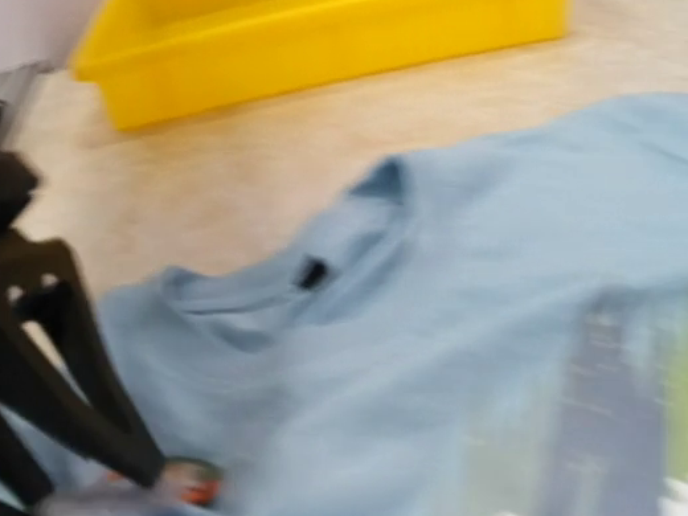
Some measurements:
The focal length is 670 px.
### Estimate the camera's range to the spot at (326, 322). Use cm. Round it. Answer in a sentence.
The depth is 29 centimetres.

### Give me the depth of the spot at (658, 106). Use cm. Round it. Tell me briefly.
39 centimetres or so.

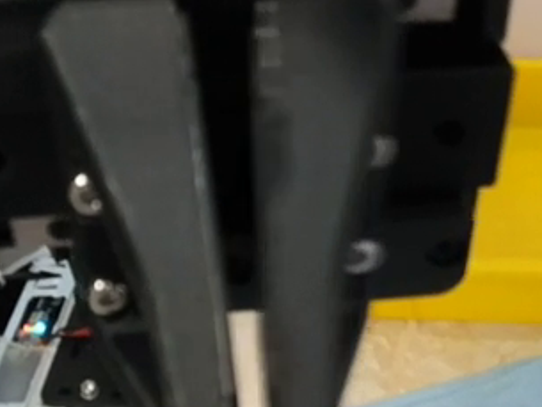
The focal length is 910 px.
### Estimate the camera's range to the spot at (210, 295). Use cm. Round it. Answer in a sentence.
The depth is 10 centimetres.

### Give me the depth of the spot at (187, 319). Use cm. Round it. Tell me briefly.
10 centimetres or so.

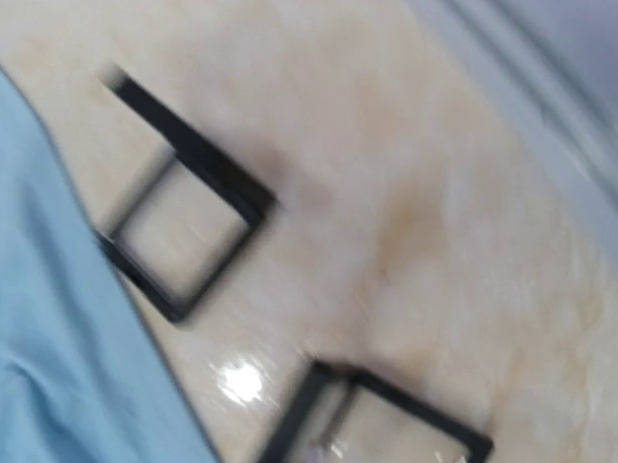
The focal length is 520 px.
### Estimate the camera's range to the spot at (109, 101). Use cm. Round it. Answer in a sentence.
The depth is 30 centimetres.

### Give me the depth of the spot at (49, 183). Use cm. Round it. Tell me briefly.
29 centimetres or so.

